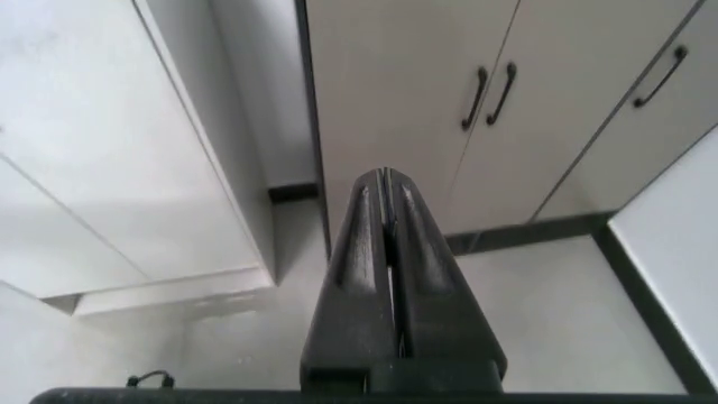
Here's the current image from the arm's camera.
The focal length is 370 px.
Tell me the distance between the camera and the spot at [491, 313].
102.3 centimetres.

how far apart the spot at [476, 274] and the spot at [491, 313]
11.9 centimetres.

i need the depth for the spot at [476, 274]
108.6 centimetres.

